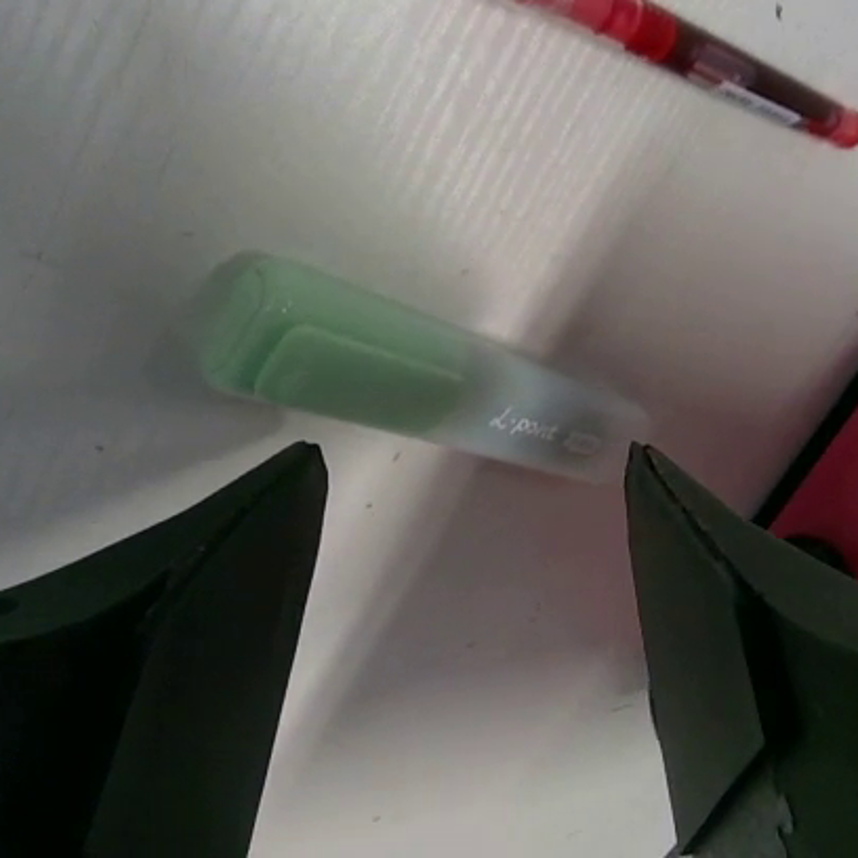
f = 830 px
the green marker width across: 0.9 inches
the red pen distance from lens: 5.6 inches
